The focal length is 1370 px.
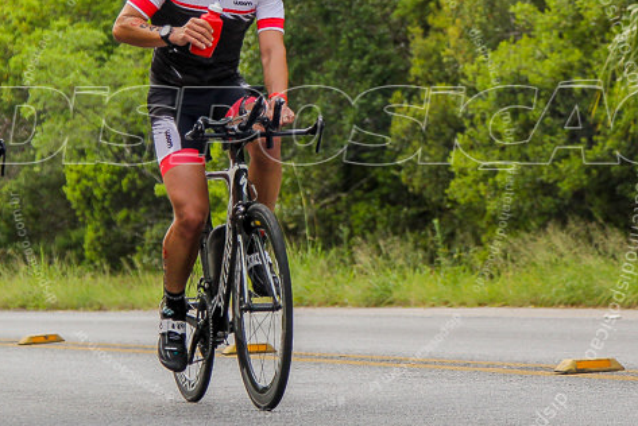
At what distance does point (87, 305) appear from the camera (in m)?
18.1

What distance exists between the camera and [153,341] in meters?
11.0

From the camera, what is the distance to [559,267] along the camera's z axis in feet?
50.7

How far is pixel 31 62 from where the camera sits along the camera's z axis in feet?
122

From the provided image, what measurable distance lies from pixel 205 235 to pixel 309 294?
32.9 ft

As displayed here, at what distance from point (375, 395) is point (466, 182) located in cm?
1835

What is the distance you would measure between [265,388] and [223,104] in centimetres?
136

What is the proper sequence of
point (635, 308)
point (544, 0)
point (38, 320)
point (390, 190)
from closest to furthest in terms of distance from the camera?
point (635, 308), point (38, 320), point (544, 0), point (390, 190)

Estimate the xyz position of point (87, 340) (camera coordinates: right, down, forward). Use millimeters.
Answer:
(-1965, 1079, 11537)

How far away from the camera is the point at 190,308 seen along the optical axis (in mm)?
6633

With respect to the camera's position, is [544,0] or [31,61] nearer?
[544,0]

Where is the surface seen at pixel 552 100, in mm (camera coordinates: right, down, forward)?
(3962, -1919, 23352)

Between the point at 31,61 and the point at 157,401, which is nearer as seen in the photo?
the point at 157,401

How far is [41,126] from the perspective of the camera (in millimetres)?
36191

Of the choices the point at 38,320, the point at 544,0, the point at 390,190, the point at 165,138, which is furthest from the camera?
the point at 390,190

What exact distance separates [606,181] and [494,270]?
5.84m

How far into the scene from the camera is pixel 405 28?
30.8 meters

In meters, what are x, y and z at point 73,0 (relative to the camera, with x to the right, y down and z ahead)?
(-7.45, -6.45, 41.02)

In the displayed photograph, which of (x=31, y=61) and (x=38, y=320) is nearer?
(x=38, y=320)

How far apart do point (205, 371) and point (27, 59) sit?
3274 cm

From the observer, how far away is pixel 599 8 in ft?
71.4

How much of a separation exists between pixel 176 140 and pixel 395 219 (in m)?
23.3

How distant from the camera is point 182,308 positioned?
261 inches
